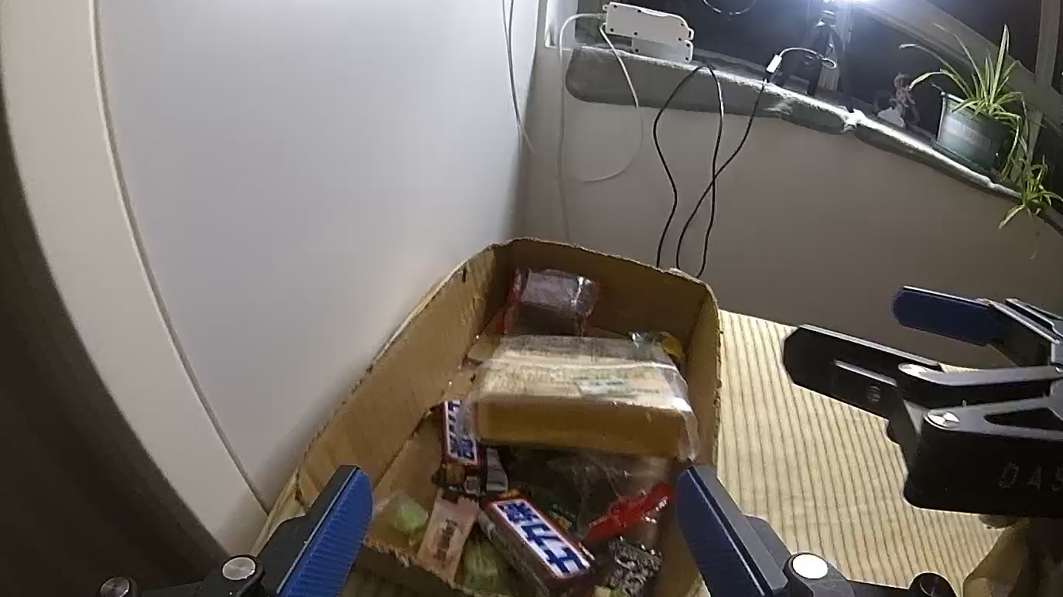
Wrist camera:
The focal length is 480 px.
Measure how far the wrapped bread loaf at pixel (584, 407) and the red wrapper at pixel (553, 295) are from each other. Answer: roughly 13.1 centimeters
How wide is the wrapped bread loaf, so I know how far to open the claw? Answer: roughly 11.0 centimeters
Which is at a greater distance from the camera, the wrapped bread loaf or the shallow cardboard box? Answer: the shallow cardboard box
How far away does the red wrapper sit from the point where this was shot? Answer: roughly 34.6 centimeters
